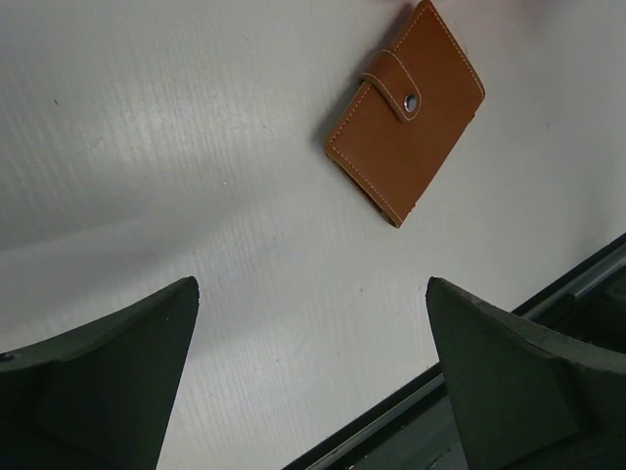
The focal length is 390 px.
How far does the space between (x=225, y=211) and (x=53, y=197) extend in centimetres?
7.0

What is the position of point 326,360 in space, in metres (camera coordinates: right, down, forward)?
(0.008, 0.076, 0.251)

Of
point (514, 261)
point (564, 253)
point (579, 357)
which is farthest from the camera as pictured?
point (564, 253)

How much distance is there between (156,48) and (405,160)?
139 mm

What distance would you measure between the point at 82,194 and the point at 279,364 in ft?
0.46

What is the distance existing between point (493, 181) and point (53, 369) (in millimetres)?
308

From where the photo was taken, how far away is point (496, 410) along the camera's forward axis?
0.09 meters

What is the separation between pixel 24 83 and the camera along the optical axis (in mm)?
136

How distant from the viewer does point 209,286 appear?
0.19m

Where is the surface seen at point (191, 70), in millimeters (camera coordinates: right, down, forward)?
(-52, -73, 164)

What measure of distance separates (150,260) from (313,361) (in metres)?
0.12

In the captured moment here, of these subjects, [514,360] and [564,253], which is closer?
[514,360]

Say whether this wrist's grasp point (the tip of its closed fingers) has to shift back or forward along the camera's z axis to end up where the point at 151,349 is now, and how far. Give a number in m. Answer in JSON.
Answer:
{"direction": "back", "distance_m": 0.042}

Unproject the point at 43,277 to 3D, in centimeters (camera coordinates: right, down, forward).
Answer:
(-10.8, 1.4, 15.4)

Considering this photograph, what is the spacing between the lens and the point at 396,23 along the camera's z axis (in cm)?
21.5

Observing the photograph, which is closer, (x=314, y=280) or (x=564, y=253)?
(x=314, y=280)

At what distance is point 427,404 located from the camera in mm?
328

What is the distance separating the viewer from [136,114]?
6.19 inches

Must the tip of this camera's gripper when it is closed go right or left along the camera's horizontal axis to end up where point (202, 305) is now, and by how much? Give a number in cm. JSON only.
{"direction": "left", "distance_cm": 5.4}

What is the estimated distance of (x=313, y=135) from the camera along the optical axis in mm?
204

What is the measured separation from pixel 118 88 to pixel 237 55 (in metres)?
0.05

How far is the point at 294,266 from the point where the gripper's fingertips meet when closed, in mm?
70

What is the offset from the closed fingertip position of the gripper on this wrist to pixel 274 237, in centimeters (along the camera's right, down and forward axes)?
(-1.9, -2.0, 5.8)

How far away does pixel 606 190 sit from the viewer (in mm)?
422

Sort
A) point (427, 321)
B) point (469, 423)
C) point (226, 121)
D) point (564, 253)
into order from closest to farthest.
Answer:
point (469, 423) → point (226, 121) → point (427, 321) → point (564, 253)

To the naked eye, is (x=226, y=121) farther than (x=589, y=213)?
No

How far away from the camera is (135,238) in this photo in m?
0.17
